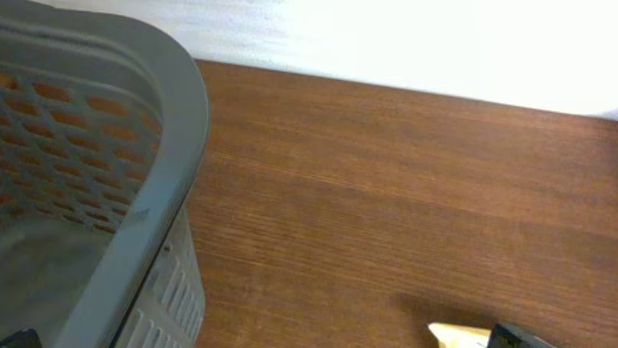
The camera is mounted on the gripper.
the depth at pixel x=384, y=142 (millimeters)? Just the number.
519
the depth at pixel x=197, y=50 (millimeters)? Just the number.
581
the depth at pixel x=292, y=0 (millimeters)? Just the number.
489
